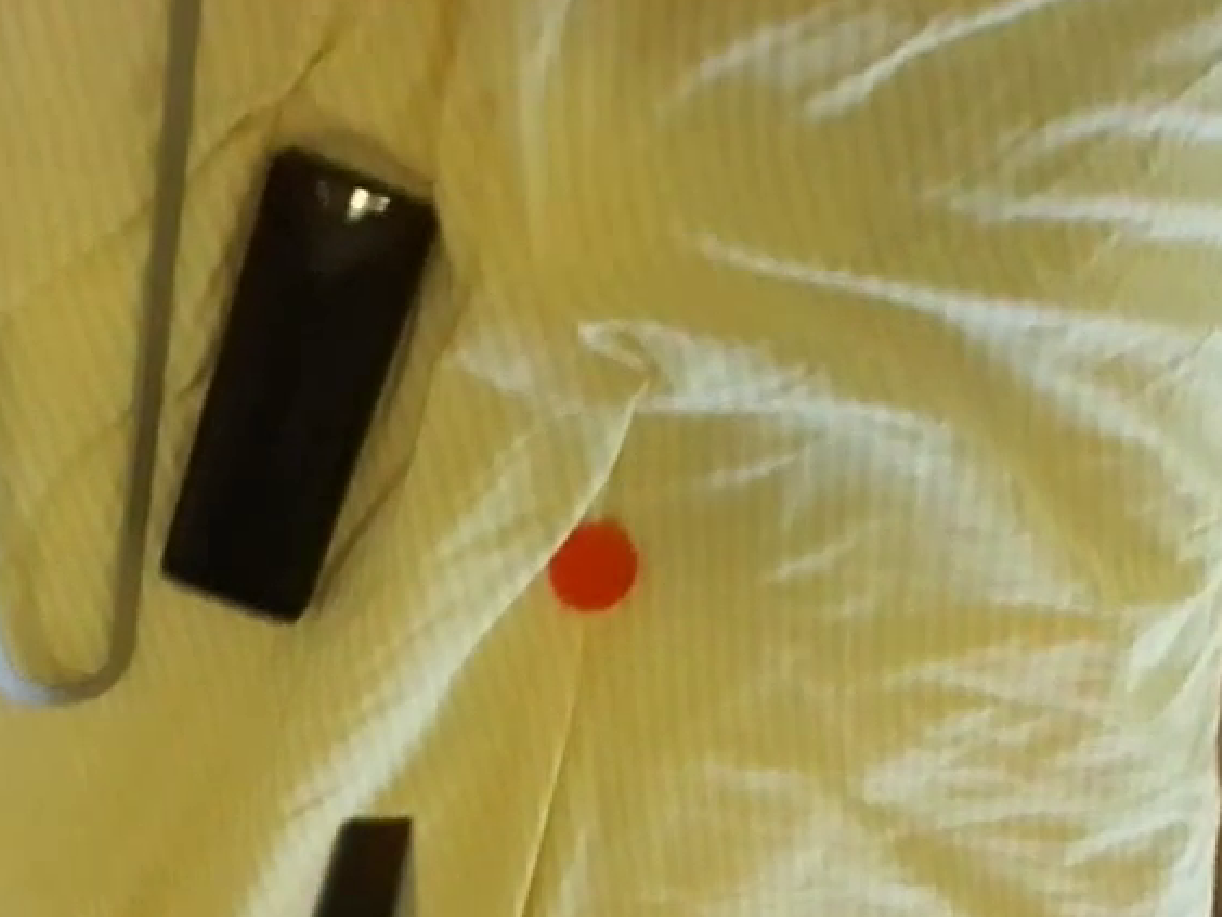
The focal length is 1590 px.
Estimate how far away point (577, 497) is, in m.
0.537
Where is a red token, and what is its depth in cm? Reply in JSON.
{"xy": [594, 566], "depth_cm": 57.1}
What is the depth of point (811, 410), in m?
0.511
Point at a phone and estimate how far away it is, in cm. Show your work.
Pixel: (304, 386)
Endpoints: (234, 605), (361, 172)
Size in pixels = √((361 − 234)² + (605 − 172)²) = 451 px
True size ≈ 15.8 cm
Distance from the camera = focal length × true size / size in pixels = 1590 × 15.8 / 451 = 55.7 cm
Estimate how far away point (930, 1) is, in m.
0.441
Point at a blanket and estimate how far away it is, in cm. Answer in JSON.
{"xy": [891, 757], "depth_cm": 61.3}
